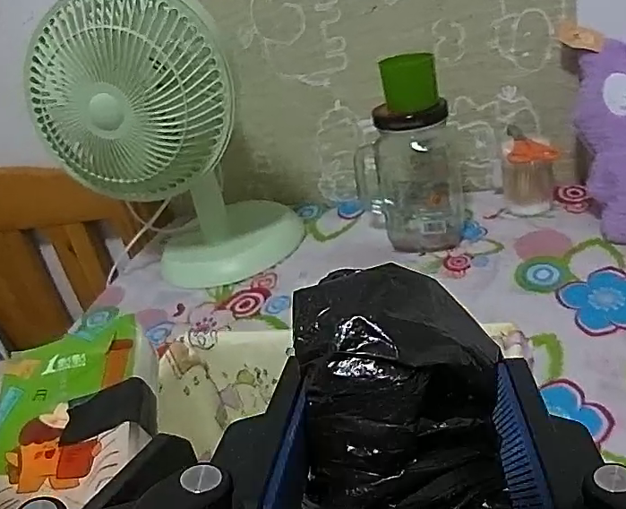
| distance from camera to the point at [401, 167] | 49.6 cm |
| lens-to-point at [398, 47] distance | 57.7 cm |
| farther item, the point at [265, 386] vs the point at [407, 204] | the point at [407, 204] |
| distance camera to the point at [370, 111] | 62.4 cm |
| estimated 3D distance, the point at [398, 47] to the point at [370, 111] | 8.3 cm |
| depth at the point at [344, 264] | 54.8 cm |
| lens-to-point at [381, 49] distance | 58.4 cm |
